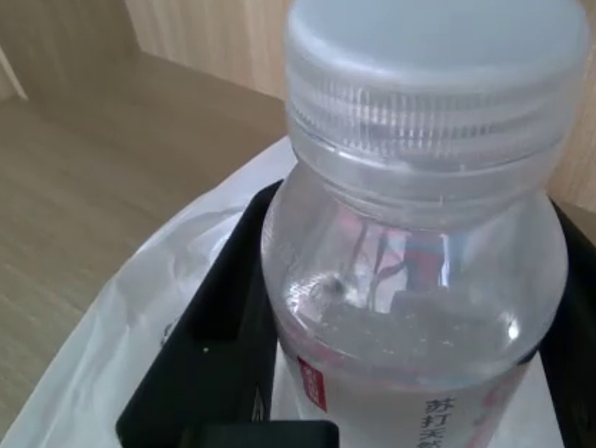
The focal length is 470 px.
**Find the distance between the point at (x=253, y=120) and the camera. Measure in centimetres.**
It's 46.8 cm away.

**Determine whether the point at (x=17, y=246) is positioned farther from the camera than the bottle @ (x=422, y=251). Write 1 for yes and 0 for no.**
1

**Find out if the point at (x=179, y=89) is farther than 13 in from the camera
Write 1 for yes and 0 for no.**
1

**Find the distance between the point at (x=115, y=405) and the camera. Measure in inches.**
The depth is 8.5 in.

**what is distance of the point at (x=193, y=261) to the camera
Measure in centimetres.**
Approximately 25.2 cm.

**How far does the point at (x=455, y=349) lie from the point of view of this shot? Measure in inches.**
Roughly 3.0 in from the viewpoint.

